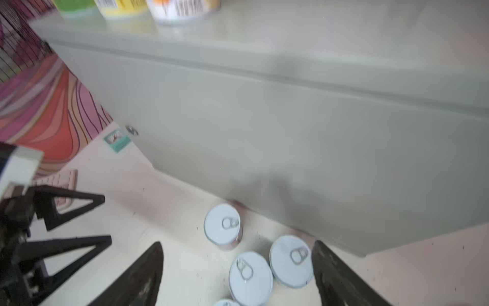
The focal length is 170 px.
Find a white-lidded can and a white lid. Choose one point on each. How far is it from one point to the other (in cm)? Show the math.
White-lidded can: pixel (223, 228), depth ≈ 33.6 cm
White lid: pixel (250, 272), depth ≈ 29.3 cm
Offset across the image ≈ 7.2 cm
Depth offset = 33.6 − 29.3 = 4.3 cm
Straight-line distance = √(offset across the image² + depth offset²) = √(7.2² + 4.3²) = 8.4 cm
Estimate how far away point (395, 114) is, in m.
0.117
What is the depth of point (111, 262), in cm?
37.9
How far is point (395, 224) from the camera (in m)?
0.211
